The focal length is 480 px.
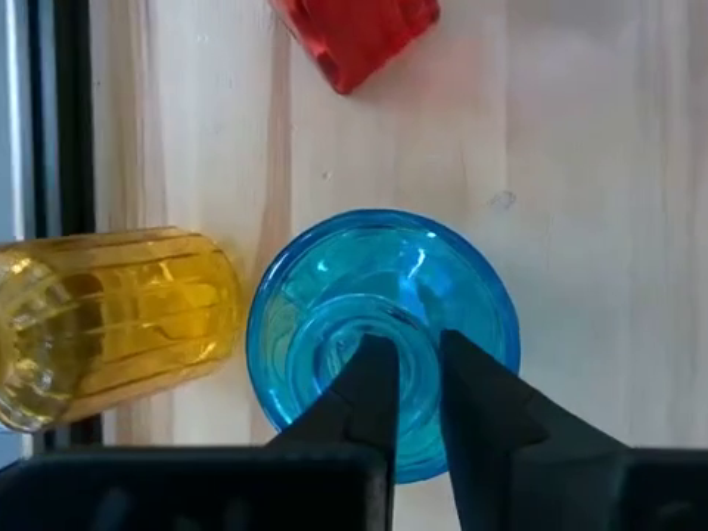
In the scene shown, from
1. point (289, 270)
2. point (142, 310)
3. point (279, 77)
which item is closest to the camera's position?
point (289, 270)

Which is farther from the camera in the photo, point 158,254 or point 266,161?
point 266,161

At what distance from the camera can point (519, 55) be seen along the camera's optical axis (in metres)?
0.18

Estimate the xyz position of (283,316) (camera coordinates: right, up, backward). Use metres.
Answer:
(-0.017, -0.012, -0.117)

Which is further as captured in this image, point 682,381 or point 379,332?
point 682,381

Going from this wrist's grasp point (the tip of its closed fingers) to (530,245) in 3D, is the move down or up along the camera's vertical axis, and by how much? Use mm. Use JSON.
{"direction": "up", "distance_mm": 28}

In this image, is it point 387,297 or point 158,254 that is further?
point 158,254

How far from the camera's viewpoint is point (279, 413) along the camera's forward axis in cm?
11.3

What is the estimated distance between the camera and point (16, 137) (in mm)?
214

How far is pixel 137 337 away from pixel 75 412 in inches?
1.12

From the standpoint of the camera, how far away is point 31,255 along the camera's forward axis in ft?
0.44

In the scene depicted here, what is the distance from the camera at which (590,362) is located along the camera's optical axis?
0.18 metres

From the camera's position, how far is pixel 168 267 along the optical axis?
0.579 ft

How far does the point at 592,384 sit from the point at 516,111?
0.354 ft

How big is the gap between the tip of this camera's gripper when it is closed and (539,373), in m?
0.09

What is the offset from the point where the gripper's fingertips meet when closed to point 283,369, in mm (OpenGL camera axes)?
(-32, -4, -3)

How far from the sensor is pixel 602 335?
0.17 m

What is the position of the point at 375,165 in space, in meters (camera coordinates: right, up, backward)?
(0.009, 0.040, -0.190)

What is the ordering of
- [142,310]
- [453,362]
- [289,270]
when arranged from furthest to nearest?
1. [142,310]
2. [289,270]
3. [453,362]

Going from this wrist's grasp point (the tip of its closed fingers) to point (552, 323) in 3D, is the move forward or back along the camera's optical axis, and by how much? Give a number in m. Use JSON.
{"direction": "forward", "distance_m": 0.070}

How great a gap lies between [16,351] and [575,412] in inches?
7.20

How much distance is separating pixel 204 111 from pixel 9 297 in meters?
0.11

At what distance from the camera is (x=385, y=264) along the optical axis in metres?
0.11

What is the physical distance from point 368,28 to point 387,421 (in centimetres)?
14.4

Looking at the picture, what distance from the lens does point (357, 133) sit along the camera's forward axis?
0.626 ft

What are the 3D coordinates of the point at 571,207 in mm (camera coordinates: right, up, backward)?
(82, 22, -175)
